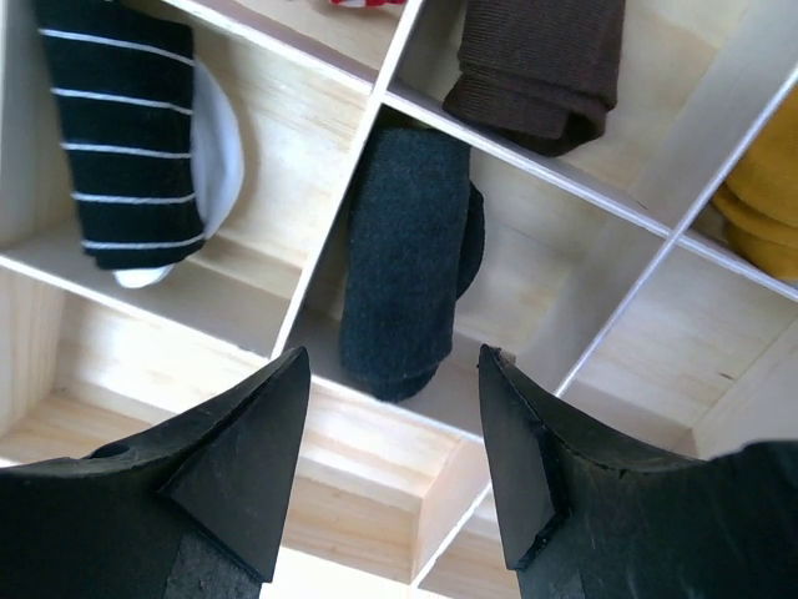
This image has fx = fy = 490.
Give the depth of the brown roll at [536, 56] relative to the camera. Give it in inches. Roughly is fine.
5 in.

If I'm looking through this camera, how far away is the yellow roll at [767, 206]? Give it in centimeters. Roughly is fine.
17 cm.

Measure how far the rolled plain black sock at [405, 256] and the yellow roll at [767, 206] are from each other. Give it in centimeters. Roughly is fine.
13 cm.

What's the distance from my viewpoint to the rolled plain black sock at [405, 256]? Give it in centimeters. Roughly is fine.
17 cm.

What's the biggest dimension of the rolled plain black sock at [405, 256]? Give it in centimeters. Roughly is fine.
10 cm.

